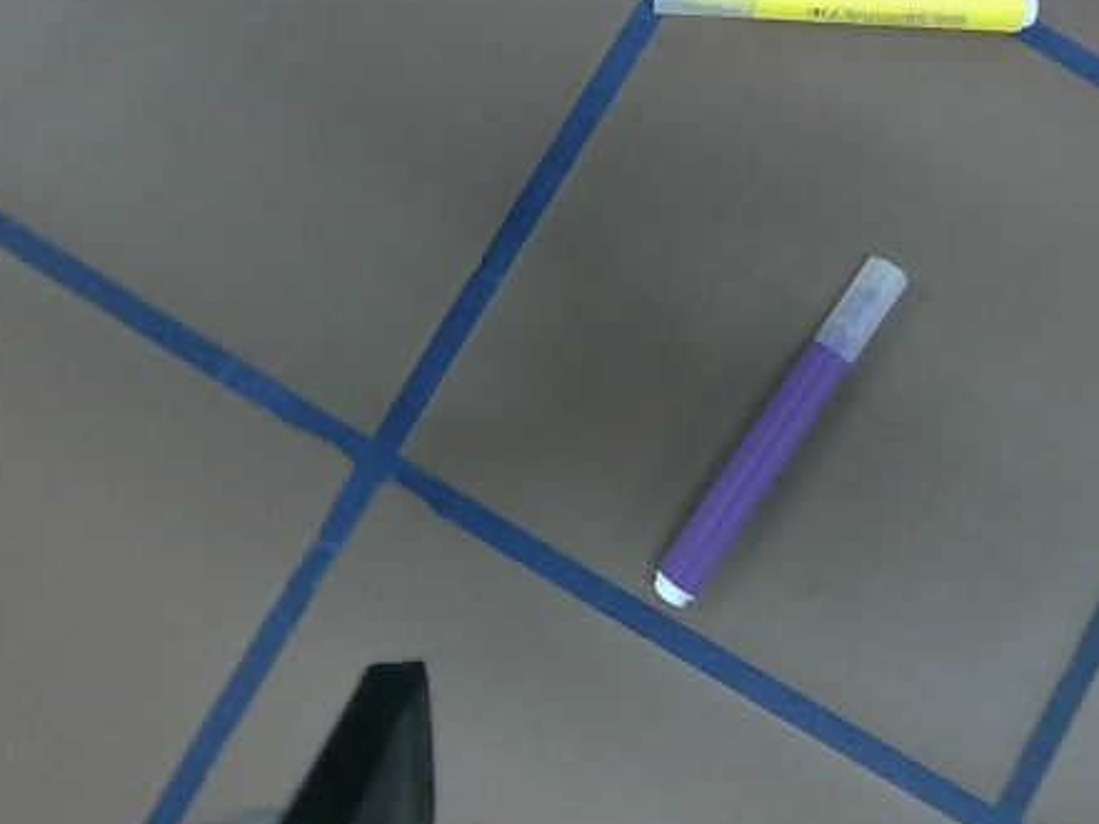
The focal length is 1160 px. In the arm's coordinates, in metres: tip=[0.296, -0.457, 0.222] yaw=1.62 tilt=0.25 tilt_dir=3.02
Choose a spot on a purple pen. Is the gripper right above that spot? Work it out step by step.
Purple pen: at (728, 505)
Going straight down, the gripper lands at: (706, 533)
Offset right in the image ≈ 0.007 m
Offset up in the image ≈ 0.009 m
Image right, in the arm's axes = (cos(yaw), sin(yaw)) = (cos(1.62), sin(1.62)) = (-0.049, 0.999)
Image up, in the arm's axes = (-sin(yaw), cos(yaw)) = (-0.999, -0.049)
Move = offset right * image right + offset up * image up = 0.007 * (-0.049, 0.999) + 0.009 * (-0.999, -0.049) = (-0.009, 0.007) m
Goal = tip + move = (0.296, -0.457) + (-0.009, 0.007) = (0.287, -0.450) m
Distance to move = sqrt((-0.009)^2 + 0.007^2) = 0.011 m
Lined up (within 0.02 m)? 0.011 < 0.02, so yes
